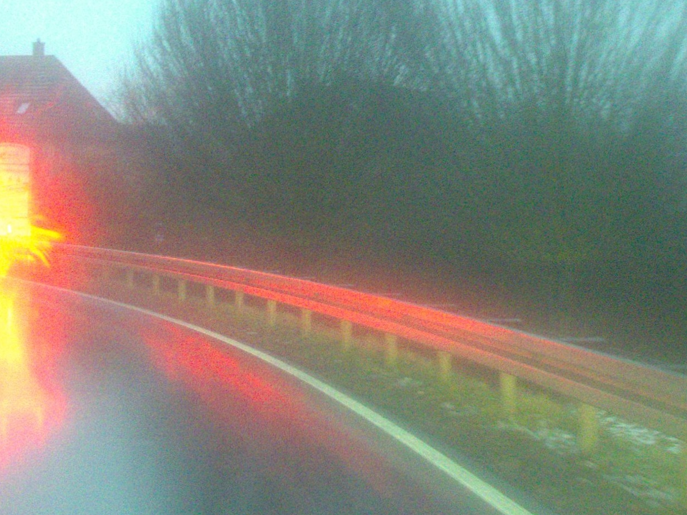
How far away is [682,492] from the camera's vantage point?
35.6 feet

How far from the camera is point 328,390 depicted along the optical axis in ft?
53.6

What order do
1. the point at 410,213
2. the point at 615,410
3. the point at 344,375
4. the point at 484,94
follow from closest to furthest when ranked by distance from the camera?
the point at 615,410 < the point at 344,375 < the point at 484,94 < the point at 410,213

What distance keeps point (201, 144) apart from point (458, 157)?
37.0 ft

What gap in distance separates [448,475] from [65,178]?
32.2m

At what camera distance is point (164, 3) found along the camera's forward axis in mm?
35945

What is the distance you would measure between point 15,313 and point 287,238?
30.9 feet

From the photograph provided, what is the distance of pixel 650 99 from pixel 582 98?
126 centimetres

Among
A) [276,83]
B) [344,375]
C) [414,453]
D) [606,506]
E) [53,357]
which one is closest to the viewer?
[606,506]

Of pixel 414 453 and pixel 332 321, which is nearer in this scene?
pixel 414 453

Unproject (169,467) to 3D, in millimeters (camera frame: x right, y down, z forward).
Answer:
(-3146, 3776, 34557)

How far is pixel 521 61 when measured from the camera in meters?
22.1

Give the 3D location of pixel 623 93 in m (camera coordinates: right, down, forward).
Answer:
(3.36, -1.95, 23.04)

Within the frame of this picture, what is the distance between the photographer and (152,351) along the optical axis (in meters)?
43.0

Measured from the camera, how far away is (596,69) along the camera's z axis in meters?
23.7

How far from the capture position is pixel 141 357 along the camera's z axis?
4329cm

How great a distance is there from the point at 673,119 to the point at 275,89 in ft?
35.1

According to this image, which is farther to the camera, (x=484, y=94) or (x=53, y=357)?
(x=53, y=357)

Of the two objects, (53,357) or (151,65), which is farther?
(53,357)

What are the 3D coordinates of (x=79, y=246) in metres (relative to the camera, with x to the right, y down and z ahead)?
(-5.90, -0.24, 42.60)

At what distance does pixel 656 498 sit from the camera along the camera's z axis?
35.2ft

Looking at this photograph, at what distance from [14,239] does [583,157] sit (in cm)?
2123

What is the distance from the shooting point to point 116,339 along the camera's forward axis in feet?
139
